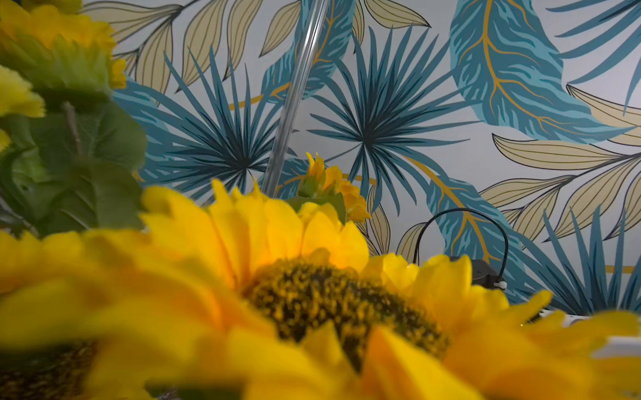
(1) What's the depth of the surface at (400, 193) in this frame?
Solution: 75.2 centimeters
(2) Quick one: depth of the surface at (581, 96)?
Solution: 56.1 centimeters
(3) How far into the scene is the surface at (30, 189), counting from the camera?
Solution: 17.7 centimeters
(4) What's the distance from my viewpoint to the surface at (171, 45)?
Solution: 56.4 centimeters
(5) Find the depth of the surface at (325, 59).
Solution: 83.5 centimeters
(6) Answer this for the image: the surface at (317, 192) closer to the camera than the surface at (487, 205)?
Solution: Yes
